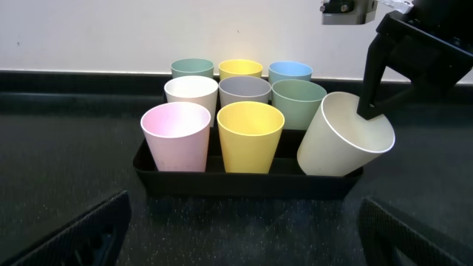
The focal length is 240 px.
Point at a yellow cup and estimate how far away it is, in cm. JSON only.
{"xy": [250, 137], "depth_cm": 23.8}
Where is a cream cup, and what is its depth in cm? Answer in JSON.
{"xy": [344, 144], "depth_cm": 22.5}
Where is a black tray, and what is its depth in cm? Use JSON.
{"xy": [244, 183], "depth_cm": 26.6}
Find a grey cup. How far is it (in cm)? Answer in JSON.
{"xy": [245, 90], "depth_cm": 38.0}
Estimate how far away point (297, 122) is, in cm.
33.4
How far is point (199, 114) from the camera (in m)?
0.282
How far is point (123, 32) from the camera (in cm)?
44.2
